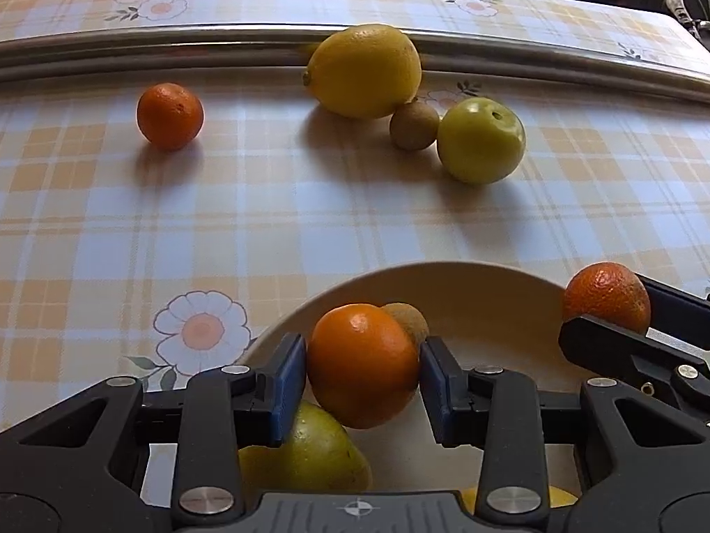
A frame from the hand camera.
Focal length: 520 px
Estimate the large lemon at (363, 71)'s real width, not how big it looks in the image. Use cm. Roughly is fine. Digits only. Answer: 6
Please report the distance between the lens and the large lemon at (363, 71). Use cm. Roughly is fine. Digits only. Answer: 27
